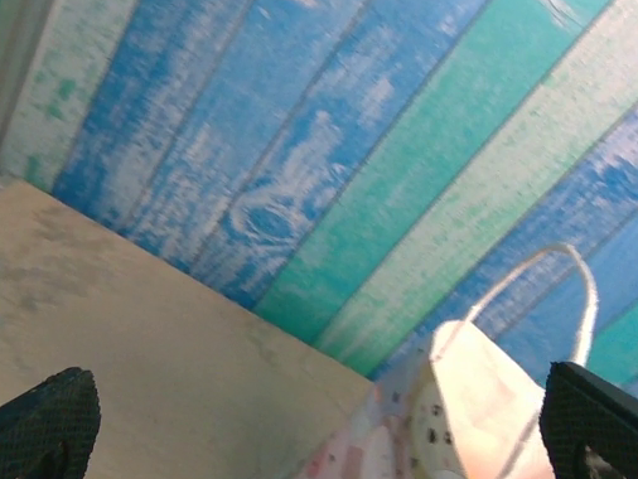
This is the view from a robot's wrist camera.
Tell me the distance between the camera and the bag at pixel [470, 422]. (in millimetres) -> 333mm
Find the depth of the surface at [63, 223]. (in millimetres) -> 551mm
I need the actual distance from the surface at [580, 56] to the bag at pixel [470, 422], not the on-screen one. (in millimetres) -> 375mm
